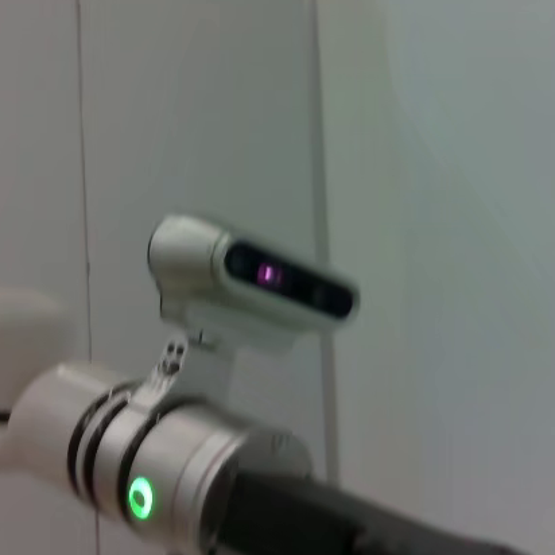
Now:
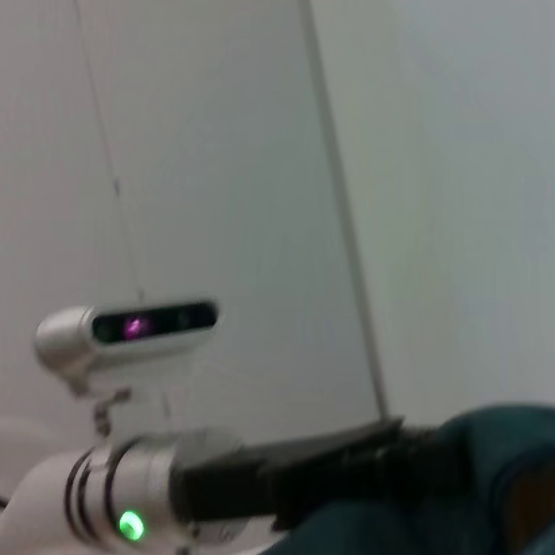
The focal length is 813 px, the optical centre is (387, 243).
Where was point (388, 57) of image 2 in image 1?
[387, 195]
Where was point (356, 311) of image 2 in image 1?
[321, 458]
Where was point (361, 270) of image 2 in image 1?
[333, 413]
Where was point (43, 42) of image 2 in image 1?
[33, 134]
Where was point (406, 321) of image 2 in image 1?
[372, 481]
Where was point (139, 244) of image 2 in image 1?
[96, 357]
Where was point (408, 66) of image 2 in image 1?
[406, 209]
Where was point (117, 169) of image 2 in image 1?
[87, 273]
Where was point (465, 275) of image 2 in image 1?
[441, 447]
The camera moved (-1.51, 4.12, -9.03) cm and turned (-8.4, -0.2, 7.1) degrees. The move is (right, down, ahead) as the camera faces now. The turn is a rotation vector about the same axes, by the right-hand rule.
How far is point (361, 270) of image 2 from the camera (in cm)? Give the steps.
In image 1: (333, 413)
Lens distortion: small
Corrected for the turn = (333, 413) rotated by (8.4, 0.2, -7.1) degrees = (351, 297)
Shift in y = 297 - 270 = 27 px
Pixels from centre = 297 - 243 = 54 px
Depth = (focal length · move down - pixels from centre · move ahead) / shift = (813 · 4.12 - 54 · (-9.03)) / 27 = (3349.56 - (-487.62)) / 27 = 3837.18 / 27 = 142.1 cm
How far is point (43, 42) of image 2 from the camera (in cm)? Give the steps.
In image 1: (33, 134)
Lens distortion: small
Corrected for the turn = (33, 134) rotated by (8.4, 0.2, -7.1) degrees = (8, 56)
Shift in x = 8 - 43 = -35 px
Pixels from centre = 8 - 387 = -379 px
Depth = (focal length · move right - pixels from centre · move ahead) / shift = (813 · (-1.51) - (-379) · (-9.03)) / (-35) = (-1227.63 - 3422.37) / (-35) = -4650 / (-35) = 132.9 cm
